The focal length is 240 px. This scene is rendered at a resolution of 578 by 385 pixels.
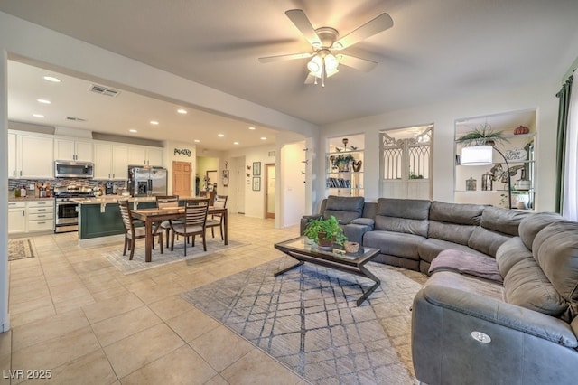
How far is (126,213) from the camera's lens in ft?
12.4

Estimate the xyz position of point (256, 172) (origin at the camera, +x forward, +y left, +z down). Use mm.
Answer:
(8711, 1204, -742)

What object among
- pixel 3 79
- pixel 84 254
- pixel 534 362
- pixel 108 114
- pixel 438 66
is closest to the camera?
pixel 534 362

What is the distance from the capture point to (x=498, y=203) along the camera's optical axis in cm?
474

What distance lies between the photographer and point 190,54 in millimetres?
2641

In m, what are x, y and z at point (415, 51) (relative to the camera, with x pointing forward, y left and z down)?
(2.50, -1.33, -1.48)

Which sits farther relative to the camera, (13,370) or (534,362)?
(13,370)

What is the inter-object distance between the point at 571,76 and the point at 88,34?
503cm

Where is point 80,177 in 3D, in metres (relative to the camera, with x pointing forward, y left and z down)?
(6.15, 5.36, -0.38)

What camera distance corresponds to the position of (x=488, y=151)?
3102mm

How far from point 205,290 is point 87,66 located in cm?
266

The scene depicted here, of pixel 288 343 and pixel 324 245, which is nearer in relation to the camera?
pixel 288 343

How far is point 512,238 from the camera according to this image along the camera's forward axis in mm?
2516

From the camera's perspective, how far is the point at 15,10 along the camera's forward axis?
1969 mm

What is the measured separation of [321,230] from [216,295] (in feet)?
4.47

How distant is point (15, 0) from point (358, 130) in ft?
16.0

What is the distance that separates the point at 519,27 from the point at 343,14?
5.24ft

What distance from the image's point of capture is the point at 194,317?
2127mm

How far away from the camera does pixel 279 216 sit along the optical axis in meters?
6.51

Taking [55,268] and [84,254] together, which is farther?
[84,254]

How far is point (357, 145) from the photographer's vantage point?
725cm

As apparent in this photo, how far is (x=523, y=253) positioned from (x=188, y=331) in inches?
108

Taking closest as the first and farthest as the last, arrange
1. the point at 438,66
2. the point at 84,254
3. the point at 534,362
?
the point at 534,362 → the point at 438,66 → the point at 84,254
